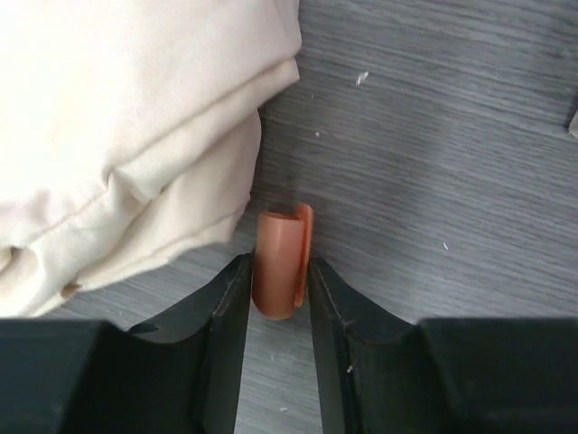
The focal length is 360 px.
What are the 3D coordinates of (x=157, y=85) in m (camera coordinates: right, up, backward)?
(-0.036, 0.038, -0.099)

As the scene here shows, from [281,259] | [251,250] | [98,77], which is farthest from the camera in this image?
[251,250]

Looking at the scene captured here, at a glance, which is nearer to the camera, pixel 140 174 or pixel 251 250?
pixel 140 174

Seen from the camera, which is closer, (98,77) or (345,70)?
(98,77)

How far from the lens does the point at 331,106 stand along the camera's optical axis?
143 mm

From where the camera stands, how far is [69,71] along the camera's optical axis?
0.106 m

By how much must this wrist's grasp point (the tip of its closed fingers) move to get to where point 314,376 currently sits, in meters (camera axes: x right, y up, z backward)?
(0.016, -0.051, -0.006)

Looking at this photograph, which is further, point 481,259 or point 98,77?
point 481,259

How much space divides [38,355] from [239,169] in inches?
3.65

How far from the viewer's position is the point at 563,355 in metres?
0.032

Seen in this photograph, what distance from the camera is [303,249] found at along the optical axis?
0.140 meters

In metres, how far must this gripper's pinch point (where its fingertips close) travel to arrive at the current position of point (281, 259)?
0.016

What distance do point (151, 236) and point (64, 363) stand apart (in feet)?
0.329

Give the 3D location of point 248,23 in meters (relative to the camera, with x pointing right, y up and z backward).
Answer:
(-0.010, 0.055, -0.098)

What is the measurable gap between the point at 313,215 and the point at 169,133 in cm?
7.0

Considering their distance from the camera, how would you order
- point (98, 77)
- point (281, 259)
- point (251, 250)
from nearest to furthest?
point (98, 77) < point (281, 259) < point (251, 250)

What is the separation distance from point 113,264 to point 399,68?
13.7cm

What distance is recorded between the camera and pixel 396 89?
13.9 cm

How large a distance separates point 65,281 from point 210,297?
0.241 ft

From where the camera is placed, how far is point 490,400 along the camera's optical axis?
0.098 ft

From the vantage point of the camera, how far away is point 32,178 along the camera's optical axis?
11.7 cm

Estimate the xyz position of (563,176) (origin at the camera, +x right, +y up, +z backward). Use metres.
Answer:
(0.107, 0.017, -0.135)

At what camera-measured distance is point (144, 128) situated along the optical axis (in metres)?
0.101

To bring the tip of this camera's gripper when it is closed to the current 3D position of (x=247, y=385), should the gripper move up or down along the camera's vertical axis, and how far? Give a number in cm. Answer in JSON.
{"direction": "down", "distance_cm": 5.7}

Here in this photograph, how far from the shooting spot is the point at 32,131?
114 millimetres

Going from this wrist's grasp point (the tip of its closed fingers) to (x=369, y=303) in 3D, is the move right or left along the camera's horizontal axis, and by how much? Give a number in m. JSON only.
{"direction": "right", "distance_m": 0.025}

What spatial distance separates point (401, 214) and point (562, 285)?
2.69 inches
